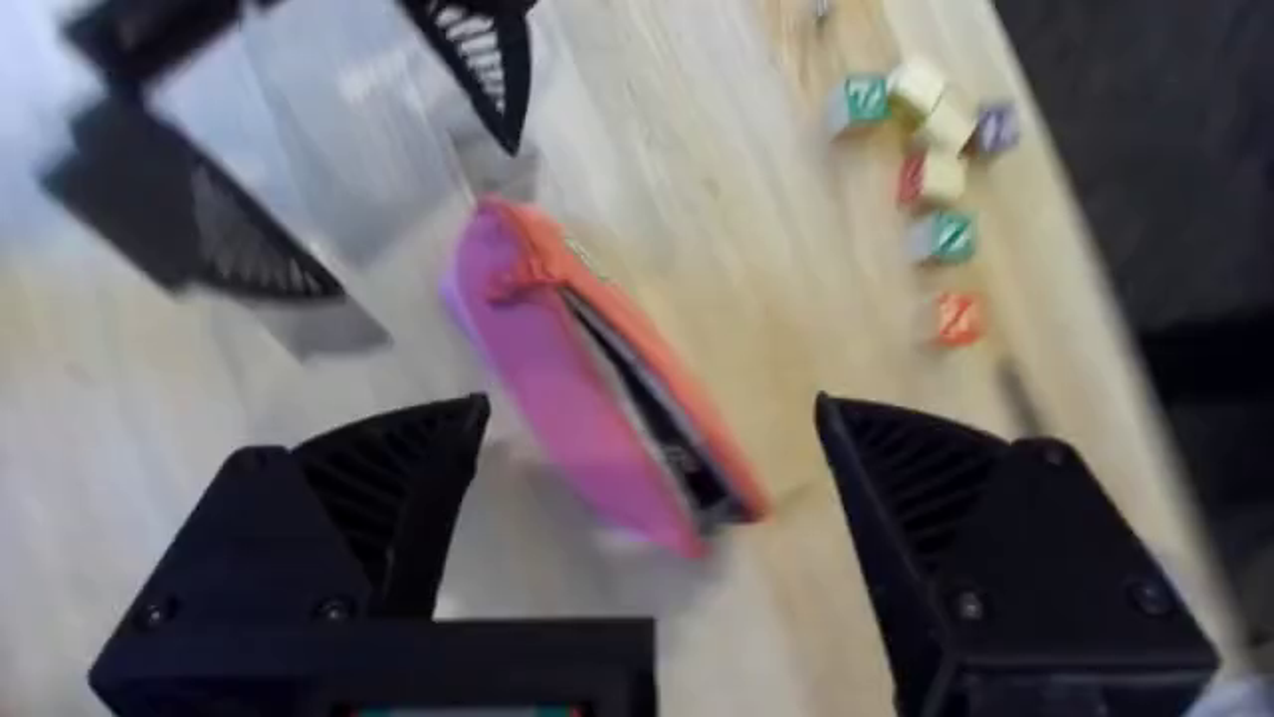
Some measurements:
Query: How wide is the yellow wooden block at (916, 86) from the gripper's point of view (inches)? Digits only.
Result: 1.5
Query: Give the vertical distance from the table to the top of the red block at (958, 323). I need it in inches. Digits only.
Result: 1.3
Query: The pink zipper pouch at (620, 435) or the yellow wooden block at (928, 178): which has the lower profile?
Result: yellow wooden block
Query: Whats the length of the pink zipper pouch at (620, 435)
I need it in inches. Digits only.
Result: 8.0
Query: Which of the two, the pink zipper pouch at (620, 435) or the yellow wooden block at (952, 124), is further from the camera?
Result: yellow wooden block
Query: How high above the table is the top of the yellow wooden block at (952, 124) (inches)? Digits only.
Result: 1.3
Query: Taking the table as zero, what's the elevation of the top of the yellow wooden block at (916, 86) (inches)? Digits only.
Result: 1.3
